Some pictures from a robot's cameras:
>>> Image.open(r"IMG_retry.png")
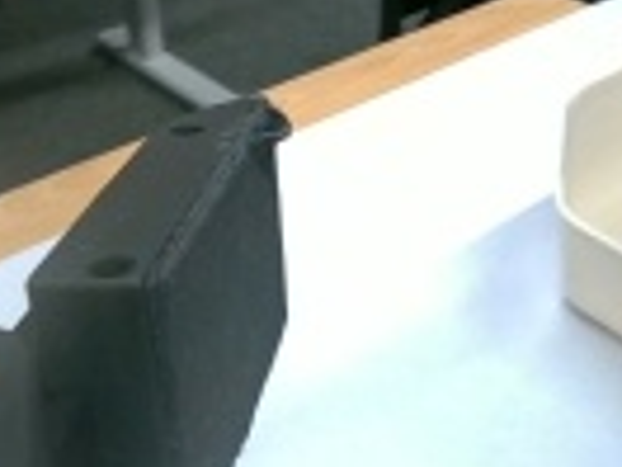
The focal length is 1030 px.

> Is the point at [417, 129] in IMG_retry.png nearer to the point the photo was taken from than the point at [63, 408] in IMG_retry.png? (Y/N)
N.
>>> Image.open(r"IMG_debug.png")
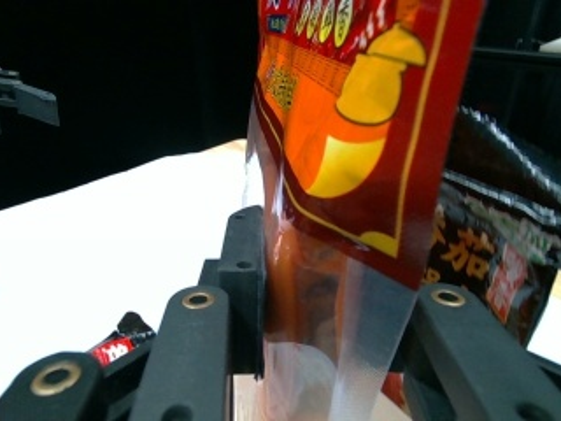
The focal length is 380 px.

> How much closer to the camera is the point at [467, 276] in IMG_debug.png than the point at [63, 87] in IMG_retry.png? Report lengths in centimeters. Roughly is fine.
185 cm.
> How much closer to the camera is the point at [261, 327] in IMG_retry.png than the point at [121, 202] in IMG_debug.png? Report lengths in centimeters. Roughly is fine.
44 cm.
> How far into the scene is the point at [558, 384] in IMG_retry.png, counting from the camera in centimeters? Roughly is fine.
38 cm.
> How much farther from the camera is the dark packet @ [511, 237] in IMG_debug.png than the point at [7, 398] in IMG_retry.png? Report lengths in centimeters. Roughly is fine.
7 cm.
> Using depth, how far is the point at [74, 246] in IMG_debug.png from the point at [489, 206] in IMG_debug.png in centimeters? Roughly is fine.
45 cm.
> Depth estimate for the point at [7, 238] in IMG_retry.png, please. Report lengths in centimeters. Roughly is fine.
49 cm.
